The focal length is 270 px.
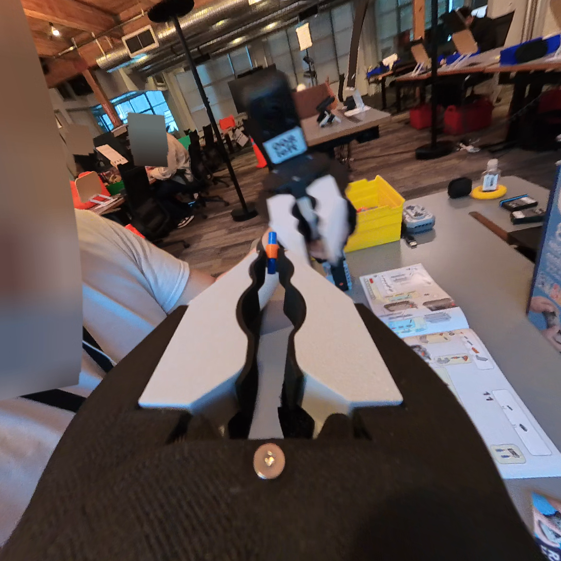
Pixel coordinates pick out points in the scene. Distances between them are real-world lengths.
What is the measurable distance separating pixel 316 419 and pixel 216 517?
0.125 ft

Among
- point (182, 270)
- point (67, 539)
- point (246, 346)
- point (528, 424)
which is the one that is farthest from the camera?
point (182, 270)

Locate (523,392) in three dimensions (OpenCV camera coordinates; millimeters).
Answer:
(284, 132, 326)

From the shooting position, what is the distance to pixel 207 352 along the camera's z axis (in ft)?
0.253

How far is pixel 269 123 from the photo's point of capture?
0.819ft

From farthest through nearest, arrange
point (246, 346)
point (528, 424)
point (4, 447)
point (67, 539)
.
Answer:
1. point (528, 424)
2. point (4, 447)
3. point (246, 346)
4. point (67, 539)

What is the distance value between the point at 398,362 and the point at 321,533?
0.045 metres

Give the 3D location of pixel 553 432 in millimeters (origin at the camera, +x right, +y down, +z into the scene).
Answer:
(283, 158, 289)

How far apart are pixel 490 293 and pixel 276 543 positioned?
1.764ft

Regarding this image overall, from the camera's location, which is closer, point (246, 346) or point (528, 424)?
point (246, 346)

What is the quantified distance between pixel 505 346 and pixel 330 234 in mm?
344

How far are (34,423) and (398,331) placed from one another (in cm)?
45.9

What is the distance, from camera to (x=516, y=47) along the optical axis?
6.579 ft

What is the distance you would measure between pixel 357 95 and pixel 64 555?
2399mm

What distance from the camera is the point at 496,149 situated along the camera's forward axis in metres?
2.626

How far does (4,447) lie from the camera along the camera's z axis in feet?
0.721

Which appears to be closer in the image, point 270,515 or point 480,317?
point 270,515

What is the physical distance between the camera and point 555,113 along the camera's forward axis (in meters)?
2.313

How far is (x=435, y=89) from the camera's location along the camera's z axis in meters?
2.684

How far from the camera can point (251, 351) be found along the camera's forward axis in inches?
3.05

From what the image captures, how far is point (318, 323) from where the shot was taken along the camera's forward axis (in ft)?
0.289

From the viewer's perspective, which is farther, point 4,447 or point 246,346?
point 4,447

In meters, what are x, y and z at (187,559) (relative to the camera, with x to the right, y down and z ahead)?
(-0.014, 0.041, 0.040)
